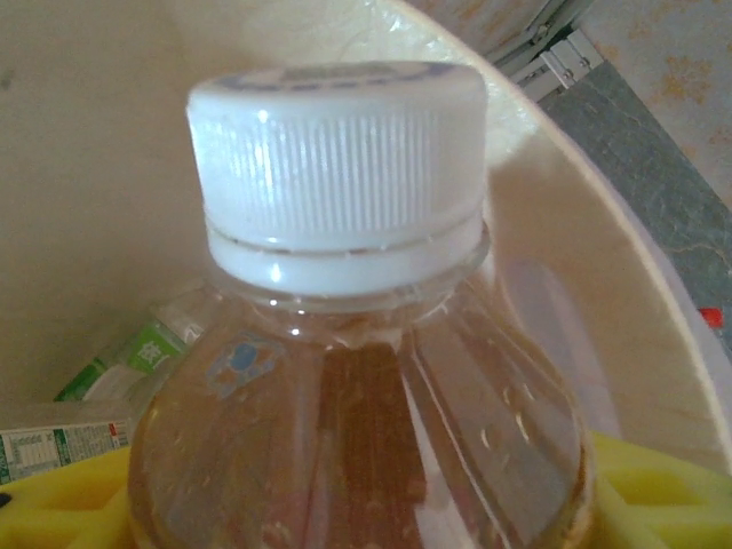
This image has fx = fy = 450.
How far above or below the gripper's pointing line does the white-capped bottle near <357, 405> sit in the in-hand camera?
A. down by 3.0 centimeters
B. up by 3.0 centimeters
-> B
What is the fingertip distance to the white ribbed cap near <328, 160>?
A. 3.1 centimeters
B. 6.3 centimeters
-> B
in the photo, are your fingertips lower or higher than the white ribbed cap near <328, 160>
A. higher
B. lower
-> B
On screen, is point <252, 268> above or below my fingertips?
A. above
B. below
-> A
